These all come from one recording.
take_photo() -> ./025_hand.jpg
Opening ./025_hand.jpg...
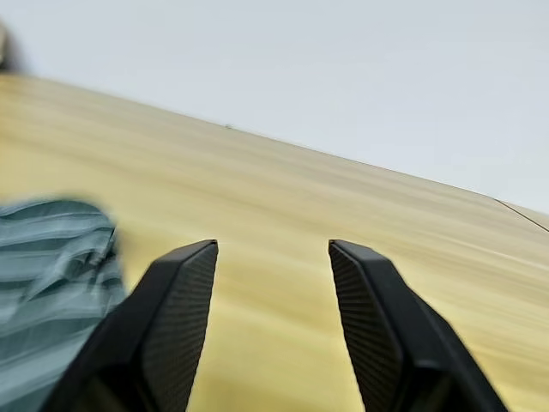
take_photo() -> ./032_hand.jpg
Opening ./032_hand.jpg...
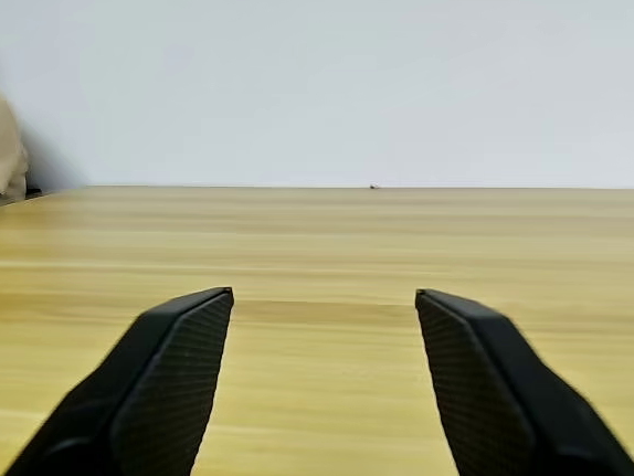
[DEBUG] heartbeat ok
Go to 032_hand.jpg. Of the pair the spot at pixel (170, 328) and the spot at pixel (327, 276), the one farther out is the spot at pixel (327, 276).
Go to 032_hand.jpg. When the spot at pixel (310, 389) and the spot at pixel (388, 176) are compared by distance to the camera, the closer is the spot at pixel (310, 389).
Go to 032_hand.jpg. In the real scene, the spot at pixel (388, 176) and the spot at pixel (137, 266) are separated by 493 mm, point to point.
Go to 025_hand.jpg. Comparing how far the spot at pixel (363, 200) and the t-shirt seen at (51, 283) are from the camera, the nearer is the t-shirt seen at (51, 283).
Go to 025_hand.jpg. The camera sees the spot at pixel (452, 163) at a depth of 601 mm.
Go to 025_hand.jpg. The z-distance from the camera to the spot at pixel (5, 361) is 128 mm.
